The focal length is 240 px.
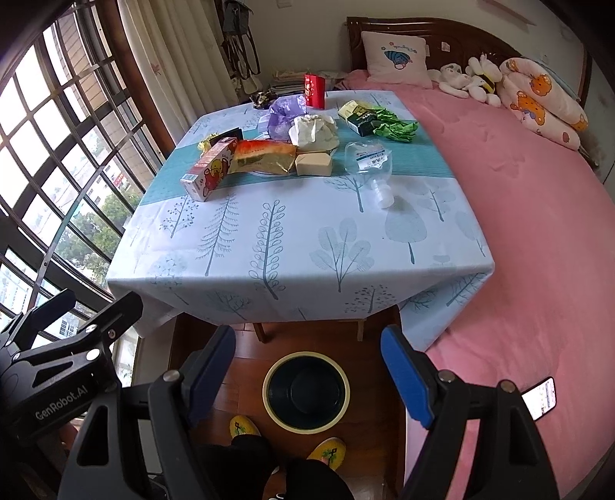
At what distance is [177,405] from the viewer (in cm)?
6.3

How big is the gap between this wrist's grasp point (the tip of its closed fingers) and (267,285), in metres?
0.171

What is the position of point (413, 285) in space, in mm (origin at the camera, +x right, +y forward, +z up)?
(137, 286, -27)

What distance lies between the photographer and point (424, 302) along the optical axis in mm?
368

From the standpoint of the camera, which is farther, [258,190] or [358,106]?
[358,106]

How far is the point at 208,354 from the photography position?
0.089 meters

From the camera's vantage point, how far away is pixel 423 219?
297 mm

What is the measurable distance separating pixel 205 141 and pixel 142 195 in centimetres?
61.9

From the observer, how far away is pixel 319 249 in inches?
11.58

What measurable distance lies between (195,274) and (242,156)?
0.681 ft

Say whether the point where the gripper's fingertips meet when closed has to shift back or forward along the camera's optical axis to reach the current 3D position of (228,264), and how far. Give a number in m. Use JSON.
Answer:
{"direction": "forward", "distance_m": 0.173}

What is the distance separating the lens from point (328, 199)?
0.338 metres

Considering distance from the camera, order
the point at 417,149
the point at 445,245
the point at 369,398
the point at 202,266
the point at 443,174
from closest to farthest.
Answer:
the point at 445,245 < the point at 202,266 < the point at 443,174 < the point at 417,149 < the point at 369,398

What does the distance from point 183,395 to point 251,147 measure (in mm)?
405

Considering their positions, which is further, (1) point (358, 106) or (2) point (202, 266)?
(1) point (358, 106)

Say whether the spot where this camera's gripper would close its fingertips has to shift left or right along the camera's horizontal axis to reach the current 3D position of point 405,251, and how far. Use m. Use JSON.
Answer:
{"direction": "right", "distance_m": 0.119}

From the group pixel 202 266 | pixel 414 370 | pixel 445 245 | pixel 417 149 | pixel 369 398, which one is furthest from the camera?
pixel 369 398

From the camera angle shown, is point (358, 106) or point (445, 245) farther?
point (358, 106)

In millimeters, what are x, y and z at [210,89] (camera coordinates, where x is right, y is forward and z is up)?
(-438, 757, 773)

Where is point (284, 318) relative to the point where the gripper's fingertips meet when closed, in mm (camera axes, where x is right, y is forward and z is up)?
(-44, 270, -57)

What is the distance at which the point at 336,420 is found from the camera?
51.7 cm

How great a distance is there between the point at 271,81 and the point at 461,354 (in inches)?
61.75

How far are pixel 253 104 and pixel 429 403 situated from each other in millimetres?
740

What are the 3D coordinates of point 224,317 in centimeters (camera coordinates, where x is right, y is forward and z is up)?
(-15.6, 40.8, -9.8)

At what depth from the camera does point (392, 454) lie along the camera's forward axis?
607 millimetres

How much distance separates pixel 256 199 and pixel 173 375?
32.3cm

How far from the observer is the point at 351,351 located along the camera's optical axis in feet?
2.737
